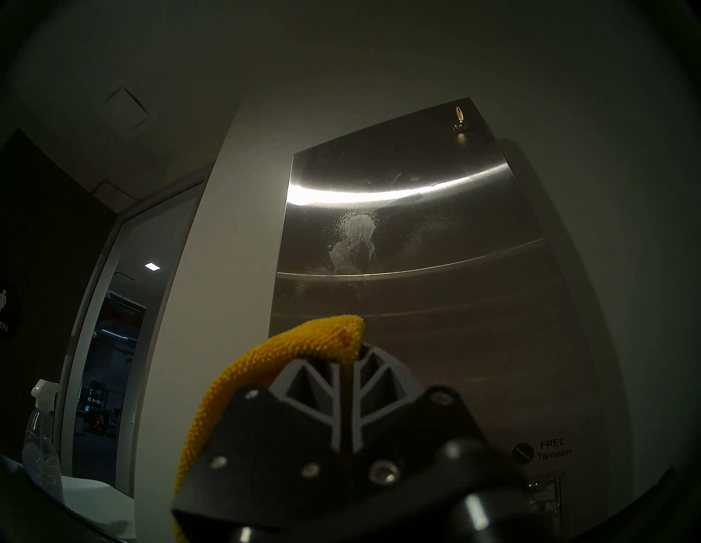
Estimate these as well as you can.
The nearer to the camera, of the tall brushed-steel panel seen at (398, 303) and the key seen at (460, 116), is the tall brushed-steel panel.
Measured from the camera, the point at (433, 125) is 368 millimeters away.
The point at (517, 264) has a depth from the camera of 237 millimeters.
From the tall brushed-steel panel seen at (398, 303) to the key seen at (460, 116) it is 292 millimeters.
